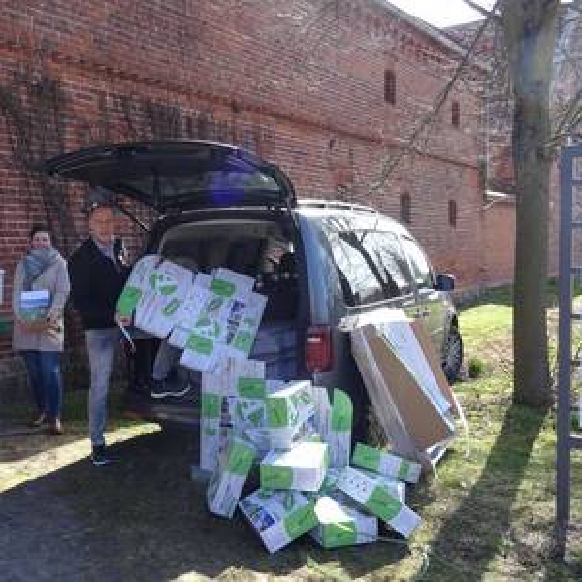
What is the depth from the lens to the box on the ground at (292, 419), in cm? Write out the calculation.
Opposite edges: (289, 383), (289, 448)
Physical span parallel to the image plane ≈ 36.6 cm
Apparent span = 448 - 383 = 65 px
Focal length ≈ 830 px
Depth = focal length * physical span / apparent span = 830 * 36.6 / 65 = 467.4 cm
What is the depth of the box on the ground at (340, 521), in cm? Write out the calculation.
Opposite edges: (309, 532), (378, 532)
Physical span parallel to the image plane ≈ 36.7 cm
Apparent span = 378 - 309 = 69 px
Depth = focal length * physical span / apparent span = 830 * 36.7 / 69 = 441.5 cm
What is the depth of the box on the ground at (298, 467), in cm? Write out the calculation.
Opposite edges: (259, 466), (328, 466)
Physical span parallel to the image plane ≈ 36.9 cm
Apparent span = 328 - 259 = 69 px
Depth = focal length * physical span / apparent span = 830 * 36.9 / 69 = 443.9 cm
